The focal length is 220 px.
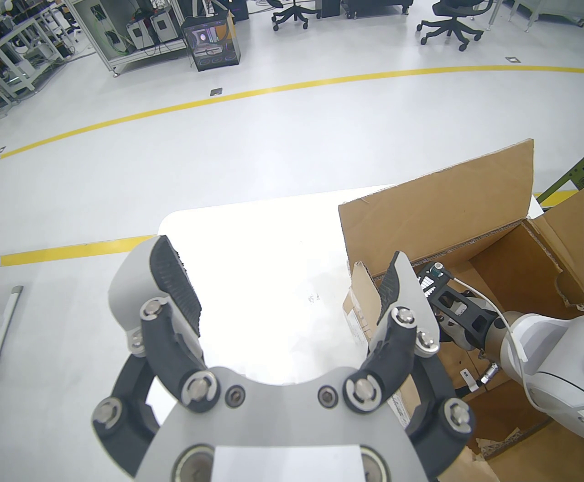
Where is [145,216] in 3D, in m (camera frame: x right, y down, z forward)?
(-0.915, -0.182, 1.414)

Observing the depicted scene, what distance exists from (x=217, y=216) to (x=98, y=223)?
137.8cm

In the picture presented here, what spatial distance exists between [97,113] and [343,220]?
2994 mm

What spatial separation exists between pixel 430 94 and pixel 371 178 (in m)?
1.111

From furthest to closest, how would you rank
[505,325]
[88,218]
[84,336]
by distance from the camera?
[88,218] → [84,336] → [505,325]

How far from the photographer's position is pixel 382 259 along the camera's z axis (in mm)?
308

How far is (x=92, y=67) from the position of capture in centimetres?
267.1

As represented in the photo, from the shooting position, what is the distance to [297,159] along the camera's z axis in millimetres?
1498

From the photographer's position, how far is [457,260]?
1.387 ft

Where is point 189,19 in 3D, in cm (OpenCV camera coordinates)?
(-92.4, -218.1, 195.7)

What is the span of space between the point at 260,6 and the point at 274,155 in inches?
127.33

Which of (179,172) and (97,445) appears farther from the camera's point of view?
(179,172)

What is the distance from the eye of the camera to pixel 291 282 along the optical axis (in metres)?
0.488

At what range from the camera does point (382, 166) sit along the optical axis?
1399 mm

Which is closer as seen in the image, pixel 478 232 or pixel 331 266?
pixel 478 232

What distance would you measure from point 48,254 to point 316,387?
207.0 cm

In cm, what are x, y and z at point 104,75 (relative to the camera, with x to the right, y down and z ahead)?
(-223.3, -207.8, 248.2)

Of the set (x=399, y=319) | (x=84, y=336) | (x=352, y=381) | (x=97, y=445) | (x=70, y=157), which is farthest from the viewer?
(x=70, y=157)

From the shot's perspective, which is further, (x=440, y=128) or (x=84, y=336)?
(x=440, y=128)

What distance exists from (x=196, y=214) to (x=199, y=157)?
121.6 centimetres

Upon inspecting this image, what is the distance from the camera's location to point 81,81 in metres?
2.510

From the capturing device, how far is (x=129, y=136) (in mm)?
1828

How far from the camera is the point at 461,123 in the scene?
1.524 m
